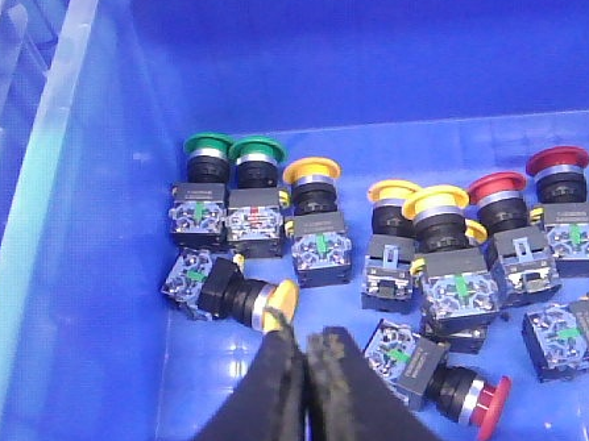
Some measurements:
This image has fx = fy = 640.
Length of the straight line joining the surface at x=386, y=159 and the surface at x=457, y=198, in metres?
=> Straight line: 0.090 metres.
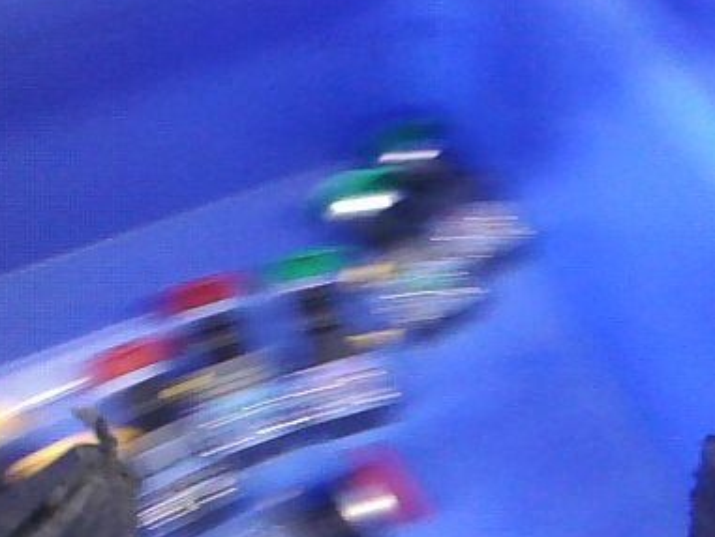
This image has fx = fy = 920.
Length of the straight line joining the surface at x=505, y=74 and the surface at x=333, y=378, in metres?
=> Straight line: 0.143 metres.
